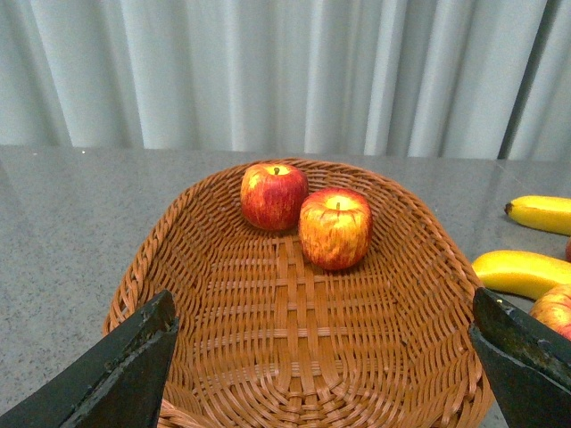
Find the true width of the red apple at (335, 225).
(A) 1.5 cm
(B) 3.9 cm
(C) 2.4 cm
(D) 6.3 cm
(D)
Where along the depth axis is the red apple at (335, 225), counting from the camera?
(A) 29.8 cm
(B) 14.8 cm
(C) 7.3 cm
(A)
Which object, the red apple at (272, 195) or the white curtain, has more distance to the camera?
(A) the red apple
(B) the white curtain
(B)
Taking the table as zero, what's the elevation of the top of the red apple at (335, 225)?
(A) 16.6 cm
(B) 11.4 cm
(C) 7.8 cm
(C)
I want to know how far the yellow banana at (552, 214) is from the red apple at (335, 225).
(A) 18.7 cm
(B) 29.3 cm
(B)
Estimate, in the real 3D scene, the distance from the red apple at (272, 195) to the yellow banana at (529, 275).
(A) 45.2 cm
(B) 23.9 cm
(B)
